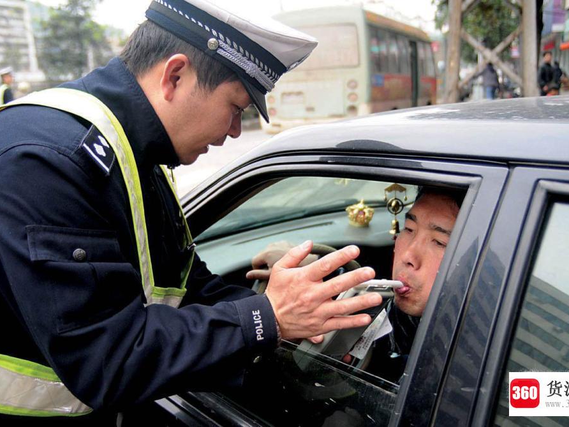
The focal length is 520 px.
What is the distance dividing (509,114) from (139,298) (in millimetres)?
862

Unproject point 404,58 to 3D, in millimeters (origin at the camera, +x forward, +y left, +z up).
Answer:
(11931, -2779, 3583)

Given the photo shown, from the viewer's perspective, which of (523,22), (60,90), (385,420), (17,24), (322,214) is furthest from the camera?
(17,24)

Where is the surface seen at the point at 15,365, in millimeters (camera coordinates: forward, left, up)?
(1108, 581, -328)

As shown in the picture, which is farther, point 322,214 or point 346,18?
point 346,18

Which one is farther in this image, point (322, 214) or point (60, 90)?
point (322, 214)

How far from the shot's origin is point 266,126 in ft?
42.1

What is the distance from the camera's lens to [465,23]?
13620 millimetres

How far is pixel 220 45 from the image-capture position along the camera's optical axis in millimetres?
1232

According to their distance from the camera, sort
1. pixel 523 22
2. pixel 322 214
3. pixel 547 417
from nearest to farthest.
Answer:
pixel 547 417
pixel 322 214
pixel 523 22

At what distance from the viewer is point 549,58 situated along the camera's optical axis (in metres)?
14.4

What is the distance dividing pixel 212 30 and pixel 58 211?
0.57 metres

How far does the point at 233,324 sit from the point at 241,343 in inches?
1.6

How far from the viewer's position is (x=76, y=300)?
0.95m

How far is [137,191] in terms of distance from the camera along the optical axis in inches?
45.4

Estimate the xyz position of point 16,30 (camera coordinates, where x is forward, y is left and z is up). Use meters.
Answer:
(52.61, 27.45, 18.72)

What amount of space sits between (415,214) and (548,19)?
28.6 metres

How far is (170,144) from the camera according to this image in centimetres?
130

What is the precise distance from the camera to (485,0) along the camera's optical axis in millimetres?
8090

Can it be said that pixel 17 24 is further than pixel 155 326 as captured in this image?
Yes

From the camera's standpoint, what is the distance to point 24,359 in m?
1.14

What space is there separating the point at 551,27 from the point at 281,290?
28685mm

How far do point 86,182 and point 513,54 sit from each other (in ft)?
101
